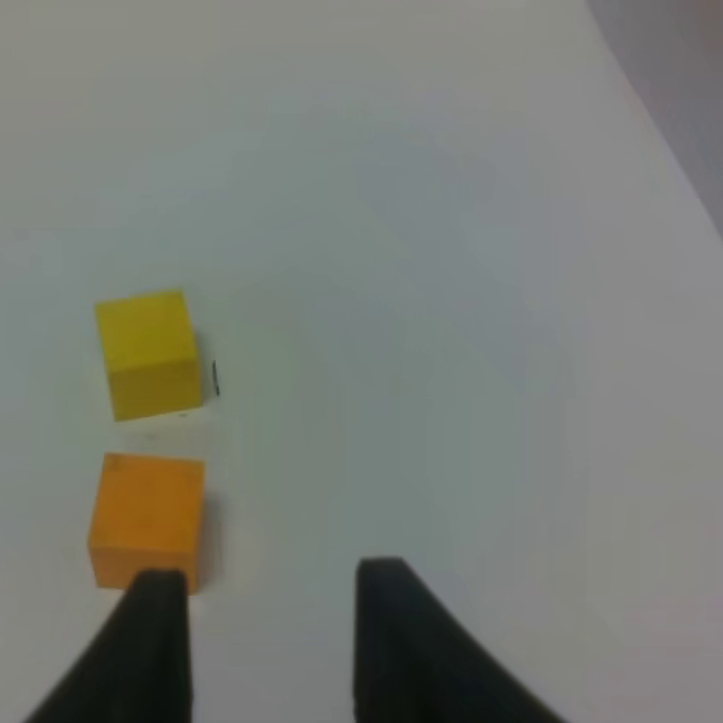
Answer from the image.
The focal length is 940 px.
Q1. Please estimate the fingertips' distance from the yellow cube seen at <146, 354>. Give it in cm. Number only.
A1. 29.3

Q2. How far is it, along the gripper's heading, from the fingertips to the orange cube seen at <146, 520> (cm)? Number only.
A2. 21.3

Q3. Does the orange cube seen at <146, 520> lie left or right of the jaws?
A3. left

